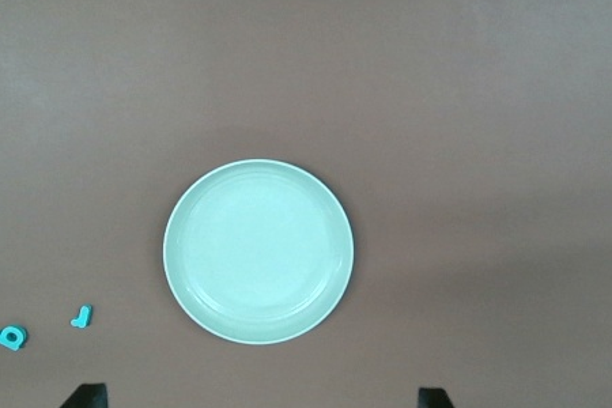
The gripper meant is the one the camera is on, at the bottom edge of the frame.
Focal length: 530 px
<question>how far forward along the gripper's axis is the green plate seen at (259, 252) relative to the finger tips
Give it in mm.</question>
<answer>Approx. 406 millimetres.</answer>
<question>What lateral correction lines the TCP up with the green plate, in mm?</question>
<answer>Left 32 millimetres.</answer>
